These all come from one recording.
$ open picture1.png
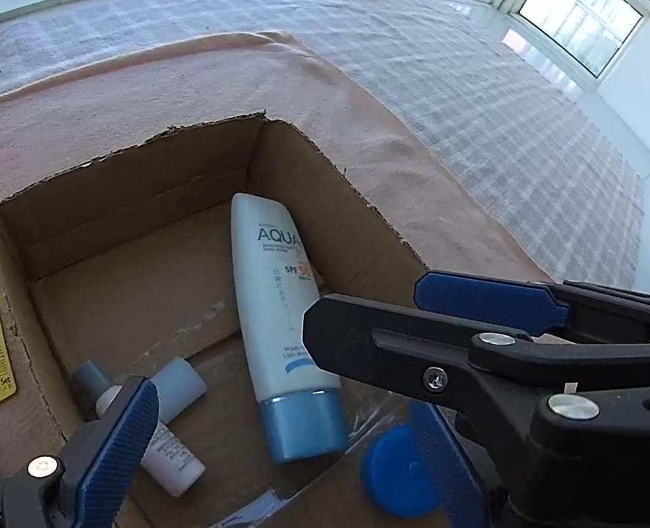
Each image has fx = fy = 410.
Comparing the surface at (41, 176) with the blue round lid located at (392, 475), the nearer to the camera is the blue round lid located at (392, 475).
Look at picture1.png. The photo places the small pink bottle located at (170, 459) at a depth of 149 mm.
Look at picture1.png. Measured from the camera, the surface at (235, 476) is 173 mm away.
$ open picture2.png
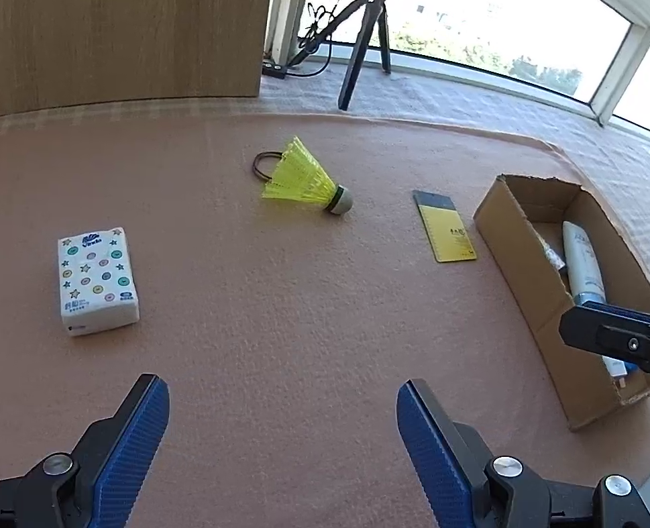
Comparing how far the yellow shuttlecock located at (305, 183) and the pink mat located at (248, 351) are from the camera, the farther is the yellow shuttlecock.
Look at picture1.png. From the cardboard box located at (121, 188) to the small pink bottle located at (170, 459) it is 133 mm.
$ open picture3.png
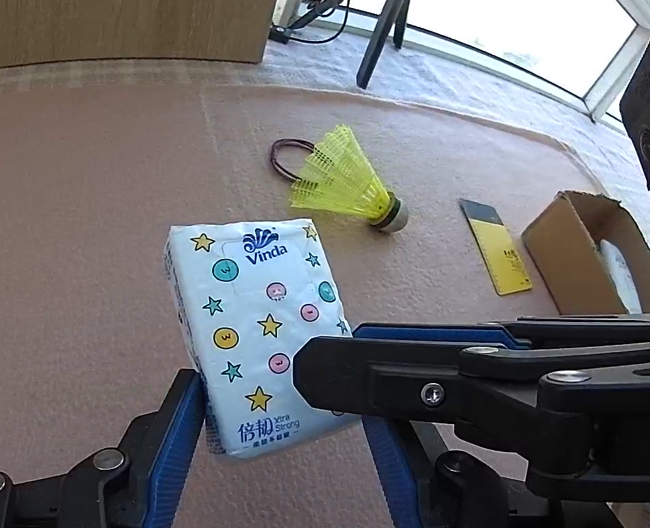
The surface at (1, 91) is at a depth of 240 mm.
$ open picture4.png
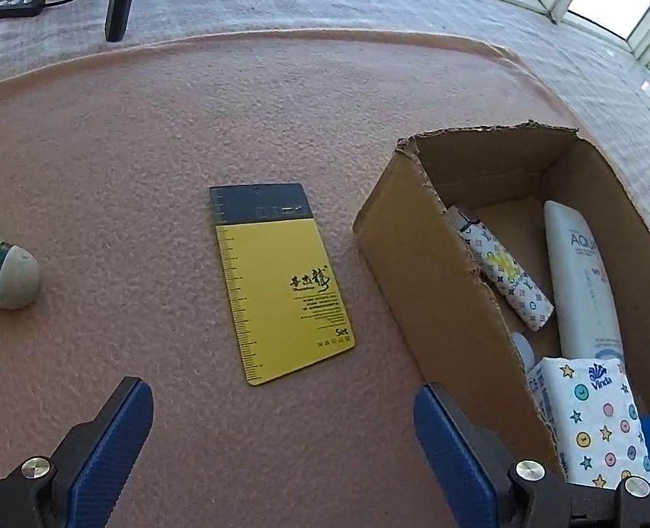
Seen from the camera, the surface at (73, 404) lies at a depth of 132 mm.
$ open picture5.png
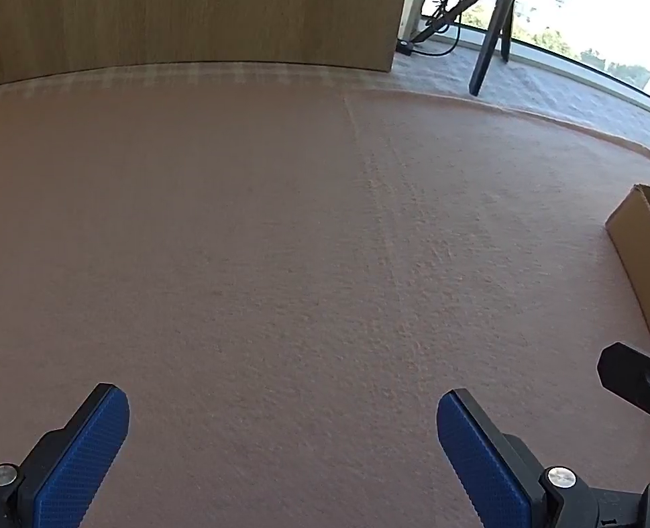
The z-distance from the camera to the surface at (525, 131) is 448 mm.
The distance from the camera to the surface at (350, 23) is 412 mm.
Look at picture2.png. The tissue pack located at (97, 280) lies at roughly 251 mm from the camera.
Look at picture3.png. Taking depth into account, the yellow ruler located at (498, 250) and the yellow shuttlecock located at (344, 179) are 173 mm apart.
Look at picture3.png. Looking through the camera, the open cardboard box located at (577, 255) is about 309 mm away.
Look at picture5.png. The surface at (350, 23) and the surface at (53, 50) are 343 mm apart.
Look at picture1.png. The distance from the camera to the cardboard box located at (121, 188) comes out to 189 mm.
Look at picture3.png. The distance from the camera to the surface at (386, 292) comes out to 264 mm.
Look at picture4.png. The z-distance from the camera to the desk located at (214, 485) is 134 mm.
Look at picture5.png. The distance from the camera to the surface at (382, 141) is 375 mm.
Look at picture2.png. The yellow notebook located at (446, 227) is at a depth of 419 mm.
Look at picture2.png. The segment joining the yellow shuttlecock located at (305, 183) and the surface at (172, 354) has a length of 185 mm.
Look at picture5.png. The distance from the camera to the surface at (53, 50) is 349 mm.
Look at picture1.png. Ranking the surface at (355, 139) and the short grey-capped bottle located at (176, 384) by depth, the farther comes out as the surface at (355, 139).
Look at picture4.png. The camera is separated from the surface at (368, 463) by 156 mm.
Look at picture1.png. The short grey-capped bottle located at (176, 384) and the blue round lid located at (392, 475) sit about 113 mm from each other.
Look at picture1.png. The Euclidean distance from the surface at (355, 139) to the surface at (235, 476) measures 280 mm.
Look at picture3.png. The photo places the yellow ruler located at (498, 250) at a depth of 339 mm.
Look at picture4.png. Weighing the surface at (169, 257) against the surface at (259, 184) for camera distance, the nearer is the surface at (169, 257).
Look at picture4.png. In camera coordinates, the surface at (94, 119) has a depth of 201 mm.
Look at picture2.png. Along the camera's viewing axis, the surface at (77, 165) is 353 mm out.
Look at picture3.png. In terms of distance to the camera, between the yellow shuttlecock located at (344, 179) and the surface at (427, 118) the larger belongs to the surface at (427, 118).
